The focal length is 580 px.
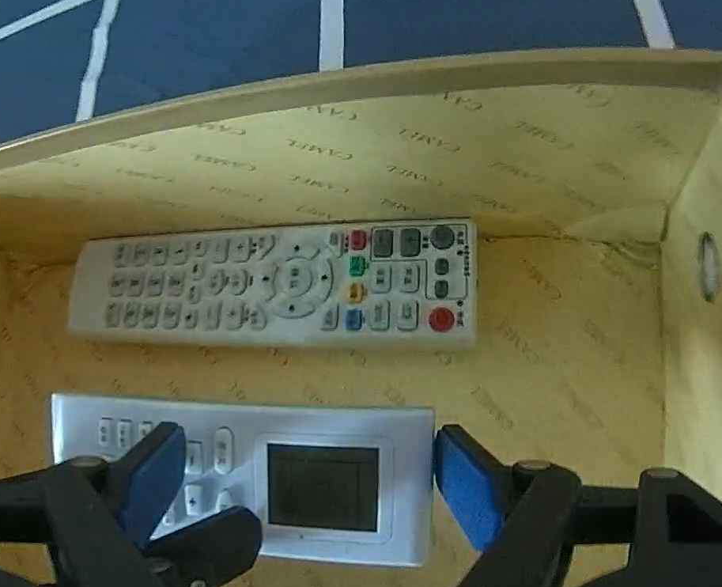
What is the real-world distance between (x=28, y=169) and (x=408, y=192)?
0.130 m

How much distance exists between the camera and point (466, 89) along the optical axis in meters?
0.129

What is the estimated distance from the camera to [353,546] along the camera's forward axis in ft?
0.424

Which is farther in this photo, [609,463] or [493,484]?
[609,463]

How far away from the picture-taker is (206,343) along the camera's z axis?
0.726 feet

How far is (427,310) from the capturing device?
0.652 ft

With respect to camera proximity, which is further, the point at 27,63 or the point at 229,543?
the point at 27,63

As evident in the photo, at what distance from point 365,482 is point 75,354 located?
19.1cm

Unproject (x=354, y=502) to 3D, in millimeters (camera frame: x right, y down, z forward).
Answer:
(-1, 48, 130)

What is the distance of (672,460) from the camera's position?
17.1cm

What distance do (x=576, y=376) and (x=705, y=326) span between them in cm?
6.0

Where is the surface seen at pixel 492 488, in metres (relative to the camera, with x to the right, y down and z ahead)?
(0.024, 0.034, 0.099)

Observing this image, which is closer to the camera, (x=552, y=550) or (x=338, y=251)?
(x=552, y=550)

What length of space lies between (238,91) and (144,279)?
0.120 metres

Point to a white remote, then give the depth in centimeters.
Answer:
(274,287), 21.4 centimeters

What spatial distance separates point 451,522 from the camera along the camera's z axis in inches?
7.65

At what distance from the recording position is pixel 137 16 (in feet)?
1.033

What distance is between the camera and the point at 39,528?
0.078m
